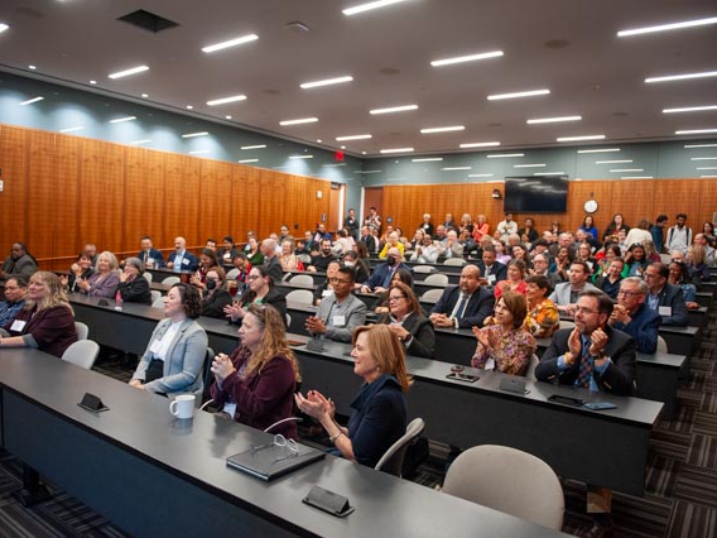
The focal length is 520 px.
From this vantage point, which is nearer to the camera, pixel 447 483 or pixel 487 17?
pixel 447 483

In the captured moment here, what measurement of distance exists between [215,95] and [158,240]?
12.5 ft

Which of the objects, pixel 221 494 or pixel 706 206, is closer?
pixel 221 494

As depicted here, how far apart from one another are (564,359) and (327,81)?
294 inches

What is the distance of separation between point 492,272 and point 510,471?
5.81 m

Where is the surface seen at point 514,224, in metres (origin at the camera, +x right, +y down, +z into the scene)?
(4.52, -1.30, 14.94)

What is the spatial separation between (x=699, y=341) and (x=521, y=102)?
5582 mm

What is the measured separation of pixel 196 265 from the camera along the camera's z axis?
1002cm

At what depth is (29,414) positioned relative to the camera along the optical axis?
102 inches

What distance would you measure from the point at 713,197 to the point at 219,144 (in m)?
12.7

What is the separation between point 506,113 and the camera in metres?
11.0

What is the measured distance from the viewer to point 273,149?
1508cm

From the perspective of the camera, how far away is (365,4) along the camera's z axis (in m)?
5.91

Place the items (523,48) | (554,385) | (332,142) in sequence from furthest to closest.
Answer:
1. (332,142)
2. (523,48)
3. (554,385)

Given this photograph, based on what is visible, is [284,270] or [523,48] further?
[284,270]

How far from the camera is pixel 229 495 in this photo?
1.65m

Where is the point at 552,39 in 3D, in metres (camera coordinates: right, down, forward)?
(2.56, -3.02, 6.80)

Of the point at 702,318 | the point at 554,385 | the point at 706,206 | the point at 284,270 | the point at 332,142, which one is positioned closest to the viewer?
the point at 554,385

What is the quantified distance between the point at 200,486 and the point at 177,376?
5.04 feet

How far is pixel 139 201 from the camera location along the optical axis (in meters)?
11.8

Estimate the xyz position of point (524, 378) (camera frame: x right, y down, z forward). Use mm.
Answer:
(1041, 685, 3234)

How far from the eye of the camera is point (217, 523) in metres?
1.74

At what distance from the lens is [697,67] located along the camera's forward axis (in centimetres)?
765
